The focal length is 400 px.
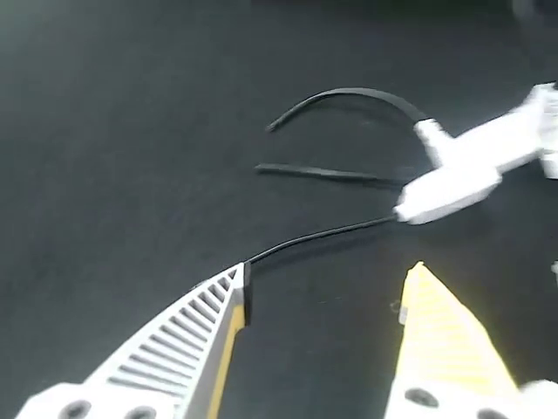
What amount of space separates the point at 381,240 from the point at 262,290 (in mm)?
73

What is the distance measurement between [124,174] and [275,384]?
0.153 metres

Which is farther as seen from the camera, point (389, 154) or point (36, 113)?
point (36, 113)

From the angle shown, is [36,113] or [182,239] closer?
[182,239]

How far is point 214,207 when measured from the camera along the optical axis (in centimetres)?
23.8

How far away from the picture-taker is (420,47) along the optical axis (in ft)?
0.944

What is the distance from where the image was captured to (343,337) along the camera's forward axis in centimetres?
20.4

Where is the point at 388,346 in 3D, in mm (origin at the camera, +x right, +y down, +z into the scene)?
(60, 72, 202)

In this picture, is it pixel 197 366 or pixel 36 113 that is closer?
pixel 197 366

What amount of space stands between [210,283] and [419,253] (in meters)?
0.149

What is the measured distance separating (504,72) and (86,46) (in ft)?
0.989

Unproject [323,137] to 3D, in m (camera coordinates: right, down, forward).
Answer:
(0.035, -0.044, 0.257)

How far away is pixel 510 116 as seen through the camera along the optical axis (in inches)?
9.35

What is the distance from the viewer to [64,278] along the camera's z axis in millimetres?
222

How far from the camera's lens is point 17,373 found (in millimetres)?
201

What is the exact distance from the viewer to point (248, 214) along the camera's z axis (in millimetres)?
236

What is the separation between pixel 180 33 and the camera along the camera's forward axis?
30.1 cm

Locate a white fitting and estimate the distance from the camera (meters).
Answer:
[453,179], 0.220 meters
